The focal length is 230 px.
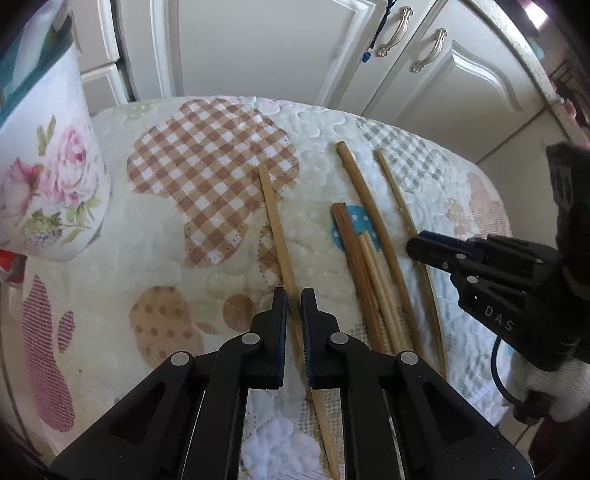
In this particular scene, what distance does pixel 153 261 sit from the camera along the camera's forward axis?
120 mm

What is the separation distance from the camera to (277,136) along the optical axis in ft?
0.55

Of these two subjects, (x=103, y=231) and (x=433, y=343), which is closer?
(x=103, y=231)

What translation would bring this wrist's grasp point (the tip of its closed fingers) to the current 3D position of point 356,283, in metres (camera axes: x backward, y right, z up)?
(-0.015, 0.043, 0.007)

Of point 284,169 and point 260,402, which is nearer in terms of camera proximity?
point 260,402

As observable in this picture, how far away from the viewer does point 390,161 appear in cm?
19.3

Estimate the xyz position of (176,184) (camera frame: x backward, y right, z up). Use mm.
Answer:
(-139, -79, 39)

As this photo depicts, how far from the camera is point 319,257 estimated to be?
14.6 centimetres

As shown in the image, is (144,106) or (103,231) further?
(144,106)

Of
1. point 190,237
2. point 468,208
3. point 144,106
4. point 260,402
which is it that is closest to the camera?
point 260,402

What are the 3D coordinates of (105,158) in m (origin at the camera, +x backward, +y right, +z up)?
(-0.130, -0.153, 0.068)

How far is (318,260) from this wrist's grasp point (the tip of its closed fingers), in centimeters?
3.2

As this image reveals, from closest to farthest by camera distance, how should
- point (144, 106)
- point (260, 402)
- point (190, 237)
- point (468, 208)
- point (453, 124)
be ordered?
point (260, 402)
point (190, 237)
point (144, 106)
point (468, 208)
point (453, 124)

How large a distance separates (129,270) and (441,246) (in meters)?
0.21

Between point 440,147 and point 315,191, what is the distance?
208 millimetres

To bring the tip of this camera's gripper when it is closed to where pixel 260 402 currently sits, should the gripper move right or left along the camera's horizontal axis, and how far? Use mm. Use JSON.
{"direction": "left", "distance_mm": 18}

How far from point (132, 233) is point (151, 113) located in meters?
0.11

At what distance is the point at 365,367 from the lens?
6.5 cm

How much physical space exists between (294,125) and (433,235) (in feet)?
0.48

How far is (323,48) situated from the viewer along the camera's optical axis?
24.9 centimetres

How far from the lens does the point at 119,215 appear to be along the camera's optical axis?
0.402ft

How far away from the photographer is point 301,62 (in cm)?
27.6

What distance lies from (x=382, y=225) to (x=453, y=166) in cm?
17.2

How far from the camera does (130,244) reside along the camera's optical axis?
0.12 meters

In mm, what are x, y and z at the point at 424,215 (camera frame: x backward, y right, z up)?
(-184, 123, 24)

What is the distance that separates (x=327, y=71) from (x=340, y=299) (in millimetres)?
349

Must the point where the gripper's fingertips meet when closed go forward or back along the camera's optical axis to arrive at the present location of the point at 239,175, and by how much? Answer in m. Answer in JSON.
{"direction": "forward", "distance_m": 0.020}
